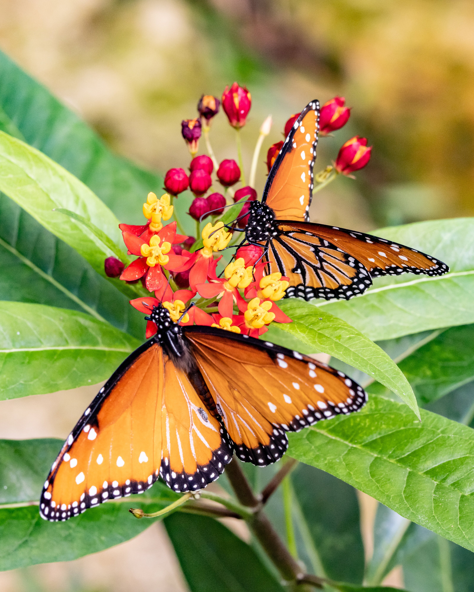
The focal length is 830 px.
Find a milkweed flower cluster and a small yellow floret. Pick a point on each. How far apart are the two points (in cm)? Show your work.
Milkweed flower cluster: at (213, 260), depth ~ 18.8 cm
Small yellow floret: at (157, 210), depth ~ 19.0 cm
Gap in the image plane ~ 1.7 cm
Depth gap = 19.0 - 18.8 = 0.2 cm
Distance = sqrt(gap in the image plane**2 + depth gap**2) = sqrt(1.7**2 + 0.2**2) = 1.7 cm
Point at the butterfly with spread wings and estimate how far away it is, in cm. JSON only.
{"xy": [191, 415], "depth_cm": 18.6}
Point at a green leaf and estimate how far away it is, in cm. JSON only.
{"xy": [345, 346], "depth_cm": 16.6}
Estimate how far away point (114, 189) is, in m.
0.249
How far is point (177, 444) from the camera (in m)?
0.185
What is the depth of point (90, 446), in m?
0.173
